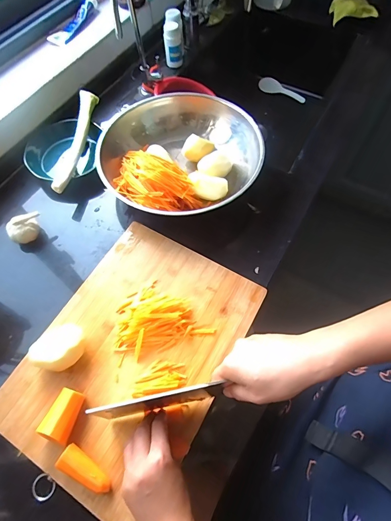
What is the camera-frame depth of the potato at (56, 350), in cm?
45.5
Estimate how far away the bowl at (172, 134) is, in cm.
63.4
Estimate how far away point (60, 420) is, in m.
0.398
